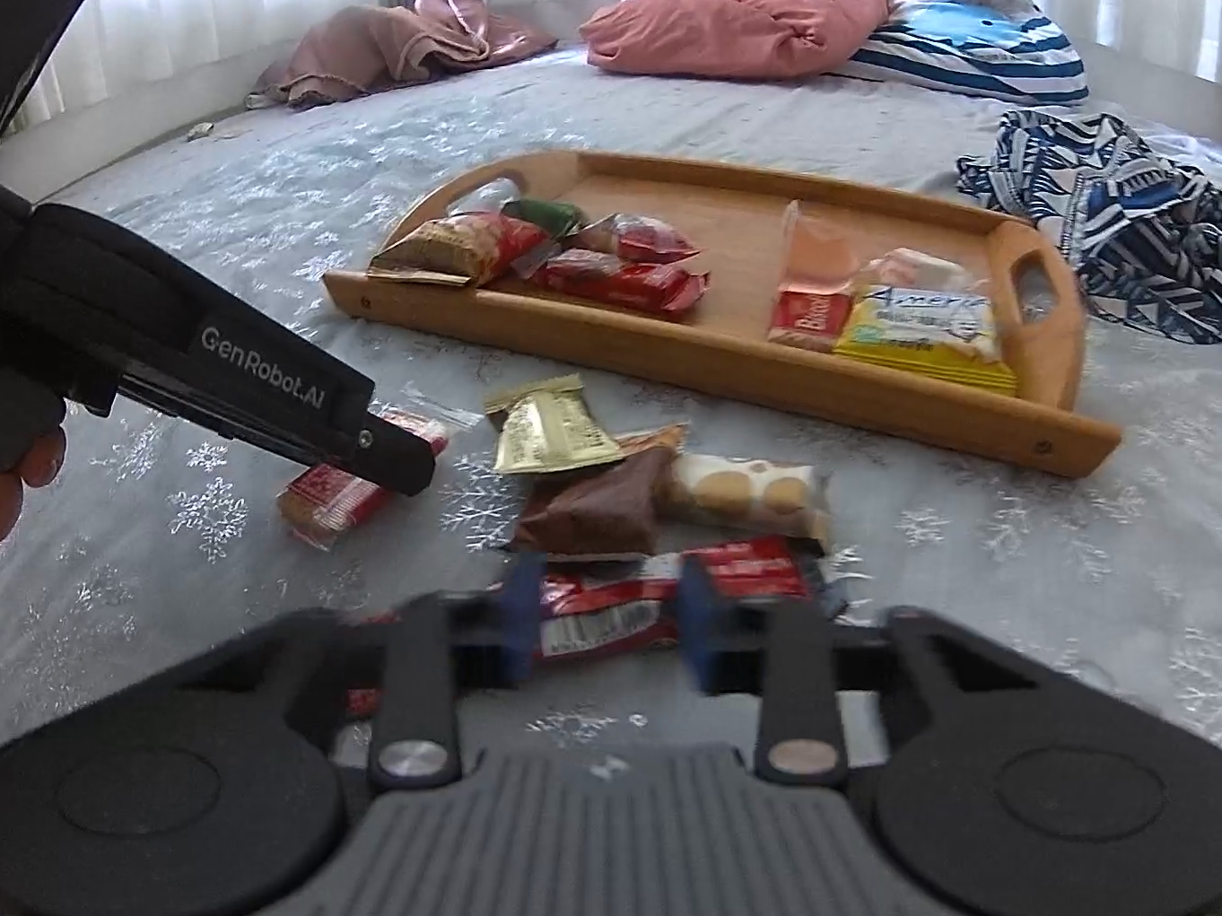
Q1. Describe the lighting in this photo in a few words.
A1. Soft daylight, brighter near the curtains

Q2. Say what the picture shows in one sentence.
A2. Black grippers are positioned over wrapped snacks on a pale snowflake-patterned sheet, with a wooden tray holding more snacks behind them and pillows and fabric in the background.

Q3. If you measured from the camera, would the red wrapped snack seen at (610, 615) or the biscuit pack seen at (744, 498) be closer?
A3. the red wrapped snack

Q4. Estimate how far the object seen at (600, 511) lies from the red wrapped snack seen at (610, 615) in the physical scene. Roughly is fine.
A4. 27 mm

